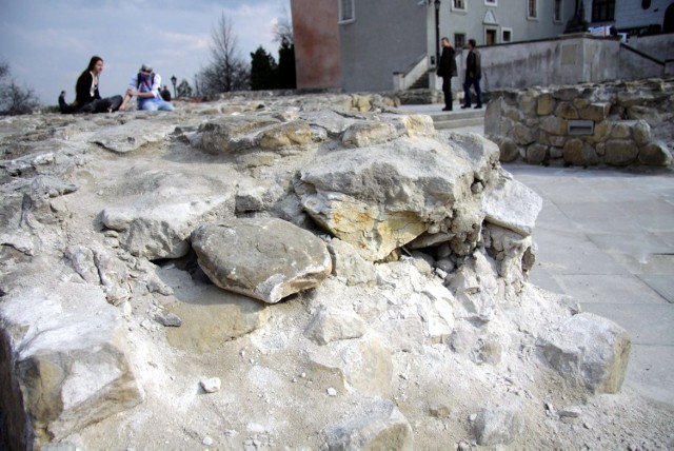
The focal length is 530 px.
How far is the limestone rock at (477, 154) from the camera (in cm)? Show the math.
Edges: (452, 132), (488, 181)
Real size ≈ 30.5 cm
Apparent size = √((488 - 452)² + (181 - 132)²) = 61 px
Depth = focal length × real size / apparent size = 530 × 30.5 / 61 = 265.0 cm
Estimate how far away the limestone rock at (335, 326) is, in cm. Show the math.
Edges: (304, 333), (365, 322)
Real size ≈ 22.4 cm
Apparent size = √((365 - 304)² + (333 - 322)²) = 62 px
Depth = focal length × real size / apparent size = 530 × 22.4 / 62 = 191.5 cm
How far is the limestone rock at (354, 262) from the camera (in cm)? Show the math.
Edges: (327, 242), (373, 282)
Real size ≈ 25.0 cm
Apparent size = √((373 - 327)² + (282 - 242)²) = 61 px
Depth = focal length × real size / apparent size = 530 × 25.0 / 61 = 217.2 cm
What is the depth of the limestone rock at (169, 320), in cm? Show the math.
Edges: (154, 317), (181, 321)
Real size ≈ 9.5 cm
Apparent size = √((181 - 154)² + (321 - 317)²) = 27 px
Depth = focal length × real size / apparent size = 530 × 9.5 / 27 = 186.5 cm
